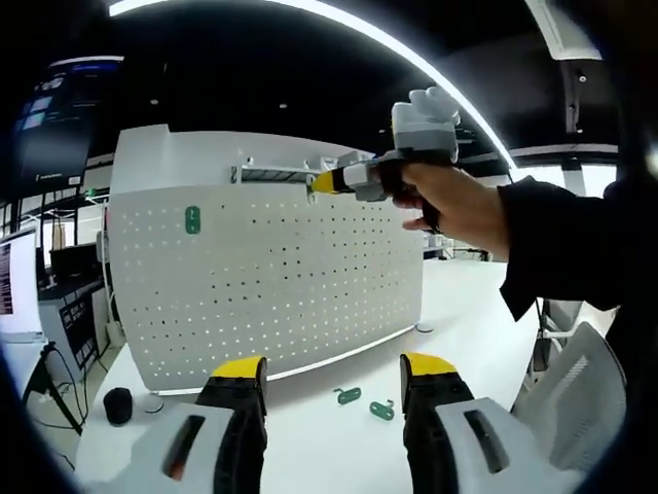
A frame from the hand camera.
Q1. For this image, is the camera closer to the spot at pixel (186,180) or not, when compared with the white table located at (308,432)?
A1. No.

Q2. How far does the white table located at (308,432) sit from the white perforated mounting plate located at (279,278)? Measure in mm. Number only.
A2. 263

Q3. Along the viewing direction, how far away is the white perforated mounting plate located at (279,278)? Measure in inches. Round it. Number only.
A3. 15

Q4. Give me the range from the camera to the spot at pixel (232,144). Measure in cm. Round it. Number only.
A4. 248

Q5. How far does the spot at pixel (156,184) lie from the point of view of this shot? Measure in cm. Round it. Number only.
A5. 195

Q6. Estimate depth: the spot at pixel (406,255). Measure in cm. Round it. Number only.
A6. 54

